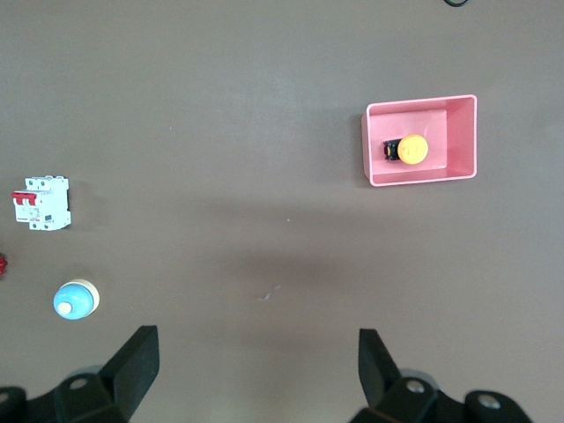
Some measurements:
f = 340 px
Q1. In this image, is the yellow button at <411, 147> less than 80 centimetres from the tips of the fingers?
A: No B: Yes
A1. B

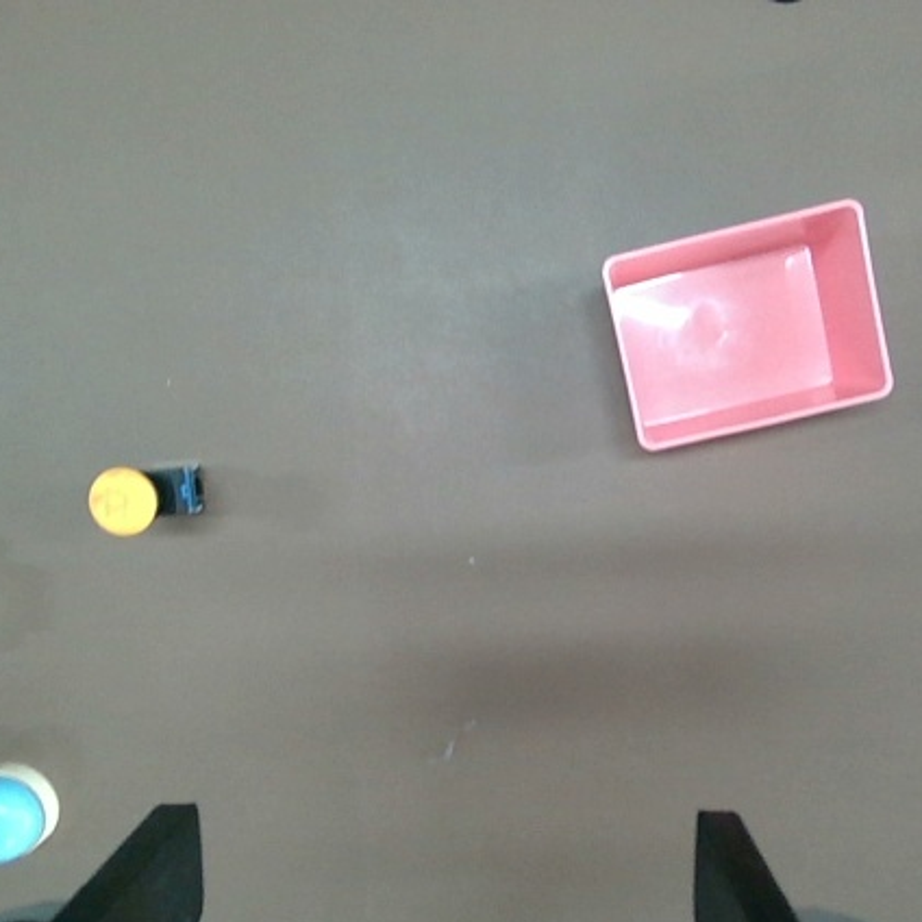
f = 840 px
Q2. In this image, is the yellow button at <122, 499> less than 72 centimetres from the tips of the fingers?
A: Yes B: No
A2. A

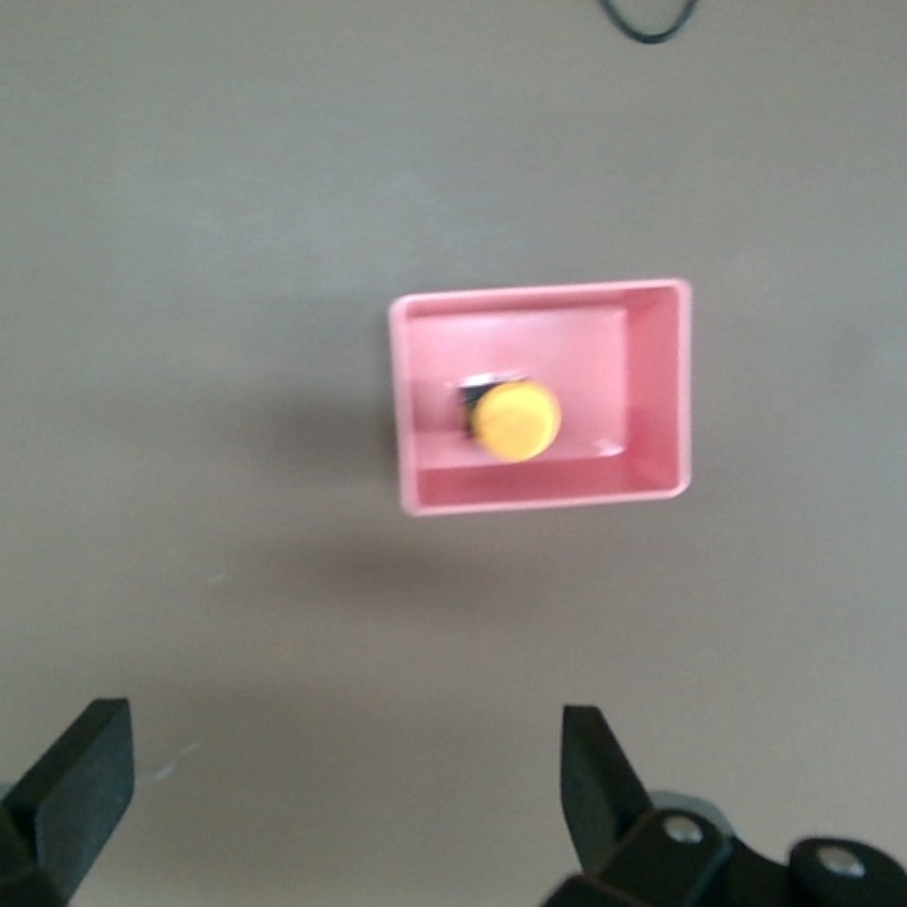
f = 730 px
Q3. In this image, is the pink bin at <605, 344> less than 60 centimetres from the tips of the fingers?
A: No B: Yes
A3. B

